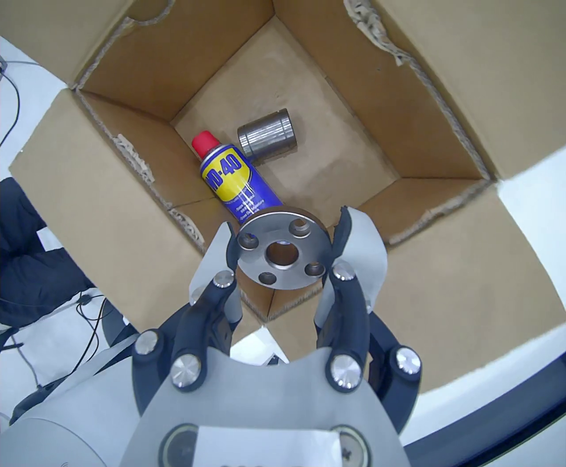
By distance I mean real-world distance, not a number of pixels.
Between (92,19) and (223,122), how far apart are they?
18.2 centimetres

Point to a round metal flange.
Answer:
[283,252]

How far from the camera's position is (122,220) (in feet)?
0.648

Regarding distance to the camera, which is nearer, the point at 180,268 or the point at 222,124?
the point at 180,268

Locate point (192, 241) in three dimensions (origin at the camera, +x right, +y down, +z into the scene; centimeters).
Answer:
(-7.9, 1.5, 20.2)

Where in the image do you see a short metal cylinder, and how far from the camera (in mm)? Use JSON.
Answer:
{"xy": [267, 137], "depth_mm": 273}

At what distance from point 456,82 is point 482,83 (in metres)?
0.017

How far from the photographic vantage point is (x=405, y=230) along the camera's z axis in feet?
0.576

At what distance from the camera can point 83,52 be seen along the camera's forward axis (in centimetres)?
16.8

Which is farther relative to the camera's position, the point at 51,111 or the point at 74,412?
the point at 74,412

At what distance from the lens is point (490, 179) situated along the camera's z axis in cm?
15.1

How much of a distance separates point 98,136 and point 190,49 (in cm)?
15.1

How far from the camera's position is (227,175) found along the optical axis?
272 millimetres

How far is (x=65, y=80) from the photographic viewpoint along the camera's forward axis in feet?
0.583

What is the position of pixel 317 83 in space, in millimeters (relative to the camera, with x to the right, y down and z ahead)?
(60, -199, 289)

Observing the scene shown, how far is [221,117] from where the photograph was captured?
1.051 feet

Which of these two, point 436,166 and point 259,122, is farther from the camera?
point 259,122

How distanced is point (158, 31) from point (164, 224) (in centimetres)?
19.0

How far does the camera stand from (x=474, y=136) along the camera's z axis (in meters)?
0.142
